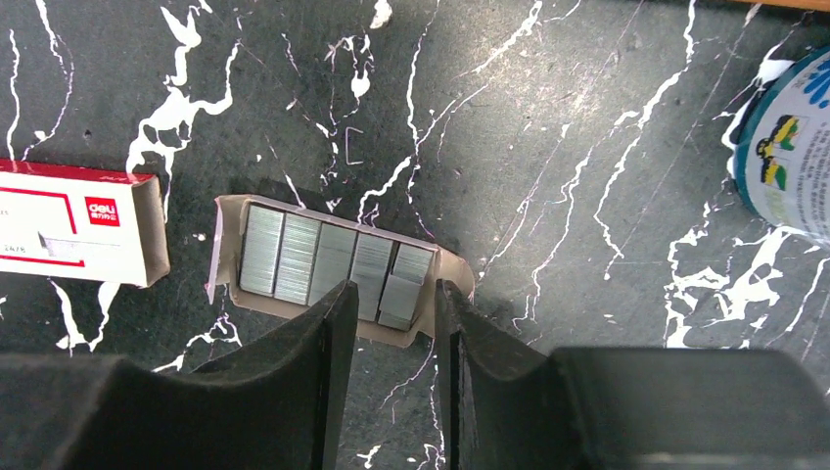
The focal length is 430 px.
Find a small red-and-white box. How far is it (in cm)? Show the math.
Location: (81, 214)
Edges: (78, 277), (89, 169)
Size in the image = √((89 − 78)² + (277 − 169)²) = 109 px
True size ≈ 3.8 cm
Depth = focal length × true size ÷ size in the image = 430 × 3.8 ÷ 109 = 15.0 cm
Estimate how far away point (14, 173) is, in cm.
13.3
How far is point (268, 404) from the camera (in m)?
0.061
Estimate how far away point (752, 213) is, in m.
0.151
